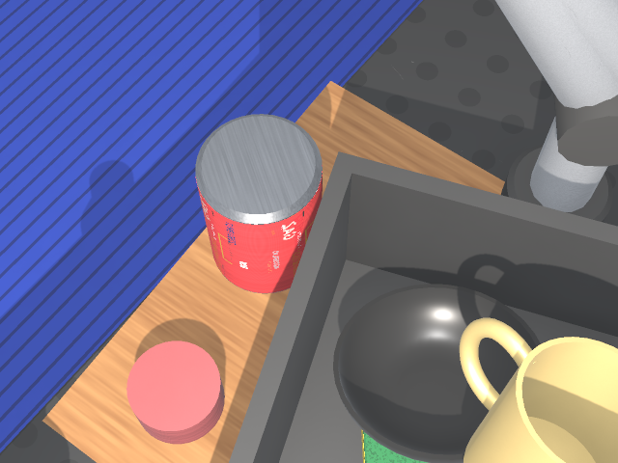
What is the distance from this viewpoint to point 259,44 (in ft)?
5.144

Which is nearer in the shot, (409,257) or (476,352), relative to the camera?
(476,352)

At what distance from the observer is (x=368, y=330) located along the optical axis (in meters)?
0.582

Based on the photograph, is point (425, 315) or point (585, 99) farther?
point (425, 315)

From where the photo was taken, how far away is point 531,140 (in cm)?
68.8

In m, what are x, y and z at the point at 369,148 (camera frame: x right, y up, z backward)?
(0.043, 0.060, -0.686)

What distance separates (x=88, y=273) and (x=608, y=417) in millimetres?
1017

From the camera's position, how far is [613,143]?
0.529 meters

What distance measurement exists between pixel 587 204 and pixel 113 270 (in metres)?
0.898

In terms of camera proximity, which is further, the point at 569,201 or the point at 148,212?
the point at 148,212

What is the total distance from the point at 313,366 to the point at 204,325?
0.253 ft

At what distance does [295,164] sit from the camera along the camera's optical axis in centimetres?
55.3

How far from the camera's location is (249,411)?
478 mm

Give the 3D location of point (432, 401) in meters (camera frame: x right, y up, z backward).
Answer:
(0.073, -0.100, -0.564)

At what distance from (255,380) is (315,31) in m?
1.060

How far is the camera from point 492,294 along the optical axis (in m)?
0.620

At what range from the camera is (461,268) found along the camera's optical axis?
0.601 metres
